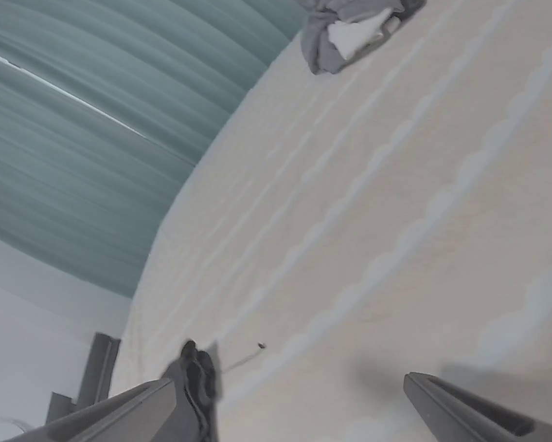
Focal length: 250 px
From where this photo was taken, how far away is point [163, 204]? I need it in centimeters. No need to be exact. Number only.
184
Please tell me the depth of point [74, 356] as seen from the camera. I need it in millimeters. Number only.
1703
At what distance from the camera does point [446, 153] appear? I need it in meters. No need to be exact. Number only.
0.15
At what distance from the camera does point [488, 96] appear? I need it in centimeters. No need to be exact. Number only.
13
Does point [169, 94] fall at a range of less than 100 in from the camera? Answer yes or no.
Yes.
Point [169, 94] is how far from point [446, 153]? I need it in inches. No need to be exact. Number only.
65
